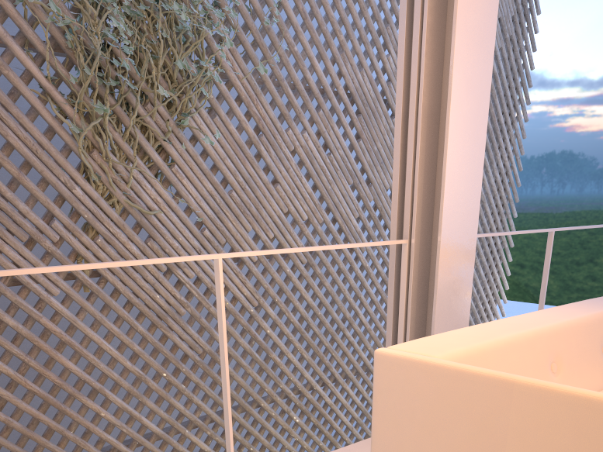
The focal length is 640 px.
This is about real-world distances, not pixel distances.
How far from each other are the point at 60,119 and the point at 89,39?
293 millimetres

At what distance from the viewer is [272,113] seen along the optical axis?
343 cm

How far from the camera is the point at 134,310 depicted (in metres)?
4.37

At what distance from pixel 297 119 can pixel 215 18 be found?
2.15 feet

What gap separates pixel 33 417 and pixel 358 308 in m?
2.11

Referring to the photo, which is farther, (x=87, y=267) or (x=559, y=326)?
(x=559, y=326)

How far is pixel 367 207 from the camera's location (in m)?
4.04

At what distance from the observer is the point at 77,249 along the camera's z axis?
2636 mm

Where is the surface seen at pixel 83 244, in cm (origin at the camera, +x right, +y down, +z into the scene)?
(-86, 7, 269)

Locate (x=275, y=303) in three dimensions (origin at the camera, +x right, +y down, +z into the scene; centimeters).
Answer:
(-14, 39, 354)

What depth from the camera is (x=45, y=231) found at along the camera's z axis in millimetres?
2543

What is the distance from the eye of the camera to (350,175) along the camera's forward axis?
12.8ft

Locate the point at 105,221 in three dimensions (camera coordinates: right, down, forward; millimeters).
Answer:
(-774, -10, 2730)

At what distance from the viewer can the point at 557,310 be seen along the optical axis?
1.44 metres

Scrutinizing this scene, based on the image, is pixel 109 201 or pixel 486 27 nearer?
pixel 486 27

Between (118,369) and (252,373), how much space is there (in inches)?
53.7

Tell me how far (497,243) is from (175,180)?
3.15 metres

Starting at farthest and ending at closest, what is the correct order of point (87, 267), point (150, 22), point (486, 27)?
point (150, 22)
point (486, 27)
point (87, 267)

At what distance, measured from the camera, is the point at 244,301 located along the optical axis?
328 cm

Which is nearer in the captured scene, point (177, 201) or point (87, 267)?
point (87, 267)

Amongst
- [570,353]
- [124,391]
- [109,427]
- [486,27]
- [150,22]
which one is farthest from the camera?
[124,391]

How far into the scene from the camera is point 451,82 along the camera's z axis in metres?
1.60

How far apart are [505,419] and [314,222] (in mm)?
2797
